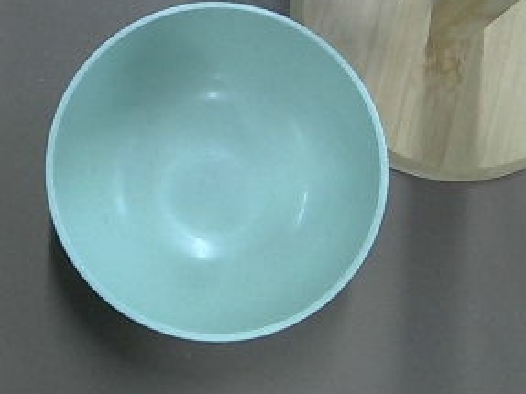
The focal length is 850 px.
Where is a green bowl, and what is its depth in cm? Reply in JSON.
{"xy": [219, 149], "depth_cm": 37.9}
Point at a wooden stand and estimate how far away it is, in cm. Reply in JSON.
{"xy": [482, 85], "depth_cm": 37.9}
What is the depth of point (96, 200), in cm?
35.5
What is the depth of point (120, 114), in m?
0.362
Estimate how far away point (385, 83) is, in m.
0.381
